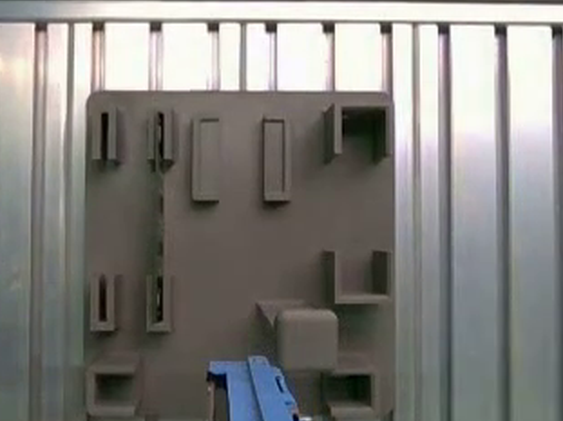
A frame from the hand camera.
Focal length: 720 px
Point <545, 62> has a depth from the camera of 0.51 m.
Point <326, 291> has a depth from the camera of 0.47 m.
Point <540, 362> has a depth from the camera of 0.50 m.
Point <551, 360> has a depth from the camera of 0.50 m.
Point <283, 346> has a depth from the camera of 0.34 m.
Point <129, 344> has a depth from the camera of 0.47 m.
